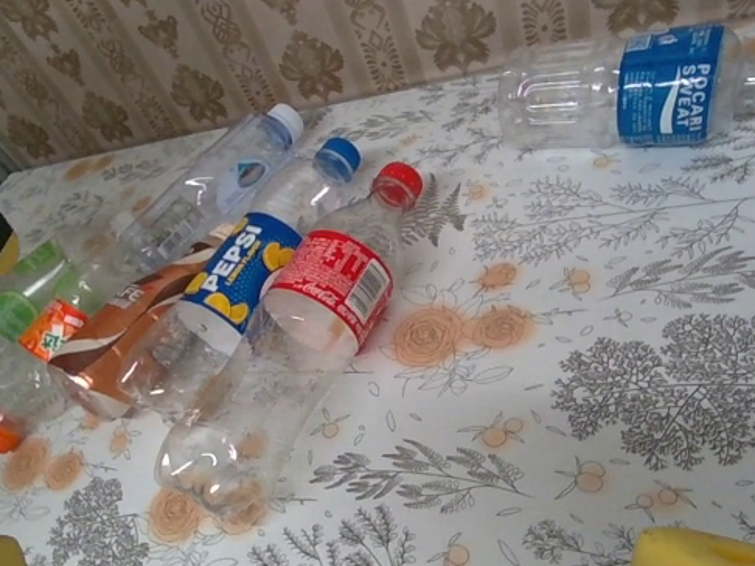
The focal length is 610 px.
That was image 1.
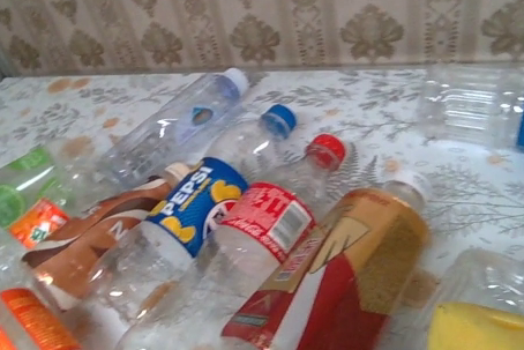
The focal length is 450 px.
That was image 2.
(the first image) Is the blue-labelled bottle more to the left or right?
right
